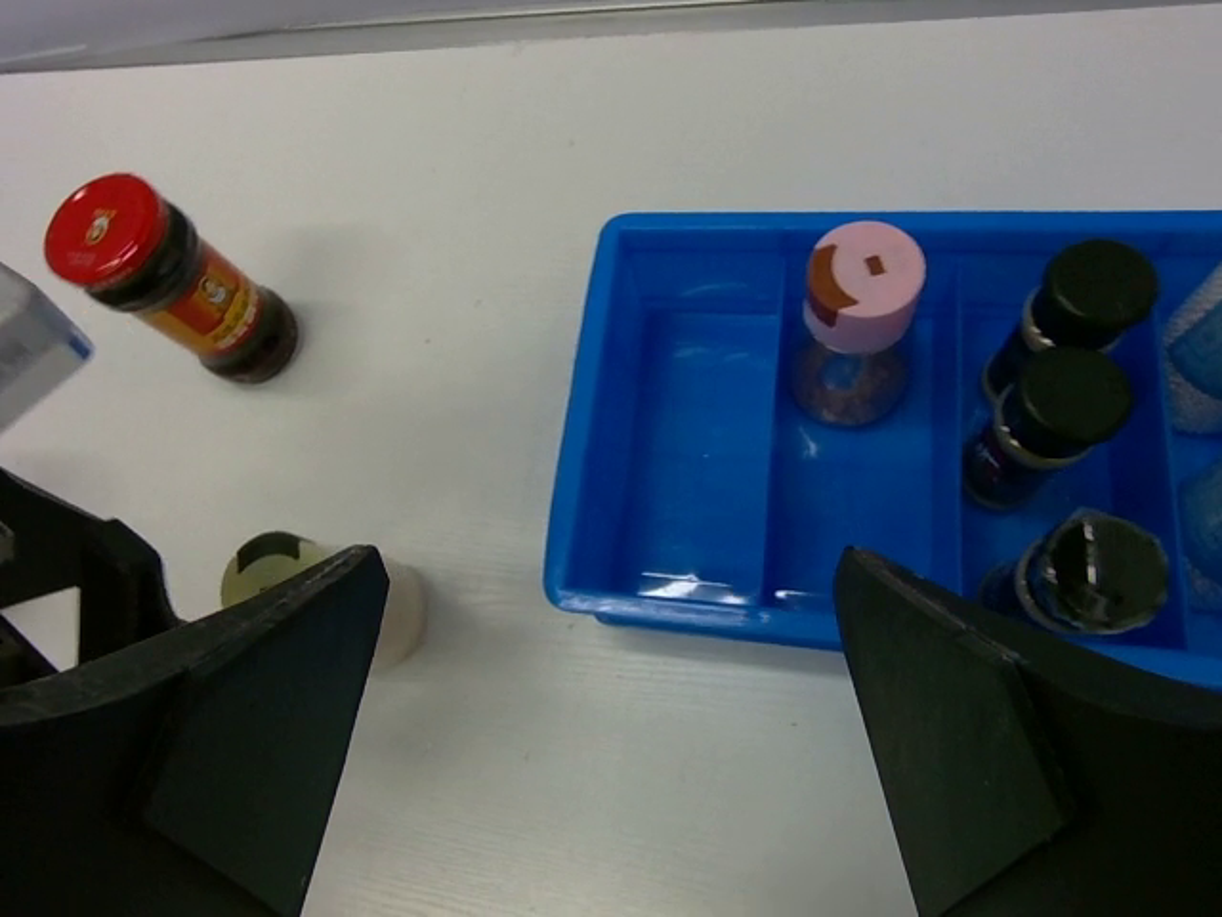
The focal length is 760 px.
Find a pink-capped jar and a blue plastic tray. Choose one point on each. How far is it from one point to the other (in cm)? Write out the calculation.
Pink-capped jar: pixel (867, 266), depth ~ 30.9 cm
Blue plastic tray: pixel (711, 507), depth ~ 39.9 cm
Gap across the image ~ 11.7 cm
Depth gap = 39.9 - 30.9 = 9.0 cm
Total distance = sqrt(gap across the image**2 + depth gap**2) = sqrt(11.7**2 + 9.0**2) = 14.8 cm
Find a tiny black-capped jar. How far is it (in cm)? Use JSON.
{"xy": [1066, 405], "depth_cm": 27.7}
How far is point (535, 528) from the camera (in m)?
0.419
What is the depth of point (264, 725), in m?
0.100
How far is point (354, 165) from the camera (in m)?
0.537
